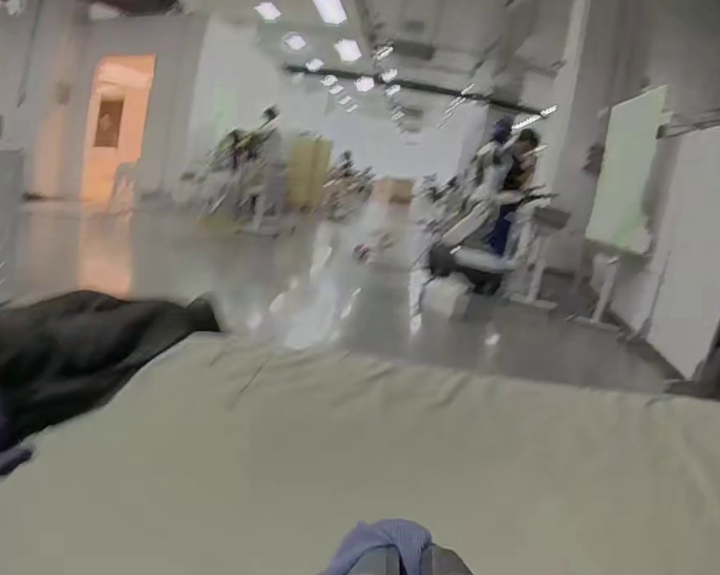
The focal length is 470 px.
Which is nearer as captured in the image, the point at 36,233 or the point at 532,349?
the point at 532,349

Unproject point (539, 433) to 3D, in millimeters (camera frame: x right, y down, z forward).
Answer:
(313, 253, 759)

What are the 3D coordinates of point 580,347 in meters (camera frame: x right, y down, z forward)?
(1.525, 0.394, 3.029)

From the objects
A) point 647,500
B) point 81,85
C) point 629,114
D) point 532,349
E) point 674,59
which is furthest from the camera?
point 81,85

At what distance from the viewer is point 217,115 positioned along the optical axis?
7.037 metres

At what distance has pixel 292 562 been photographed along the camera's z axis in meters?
0.422

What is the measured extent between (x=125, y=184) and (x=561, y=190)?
18.702ft

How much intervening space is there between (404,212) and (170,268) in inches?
160.86

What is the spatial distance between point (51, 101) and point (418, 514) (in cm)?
776.1

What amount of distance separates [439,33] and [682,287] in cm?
601.0

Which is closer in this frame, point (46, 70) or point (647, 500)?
point (647, 500)

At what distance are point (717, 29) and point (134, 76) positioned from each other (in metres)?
8.711

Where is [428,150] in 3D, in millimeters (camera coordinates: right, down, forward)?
(1037, -2157, 7183)

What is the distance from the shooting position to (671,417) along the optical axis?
87.8 centimetres

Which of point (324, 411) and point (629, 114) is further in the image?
point (629, 114)

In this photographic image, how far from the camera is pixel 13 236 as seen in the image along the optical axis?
2.145m

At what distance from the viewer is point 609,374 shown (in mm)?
2584

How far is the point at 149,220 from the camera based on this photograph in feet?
17.954

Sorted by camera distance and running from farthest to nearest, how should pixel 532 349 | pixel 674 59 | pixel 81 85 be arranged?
pixel 81 85
pixel 674 59
pixel 532 349

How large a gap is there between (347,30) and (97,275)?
5.800m

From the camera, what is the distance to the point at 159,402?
0.690 meters

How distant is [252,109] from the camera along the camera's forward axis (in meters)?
7.217

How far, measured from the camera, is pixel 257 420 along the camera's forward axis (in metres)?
0.686
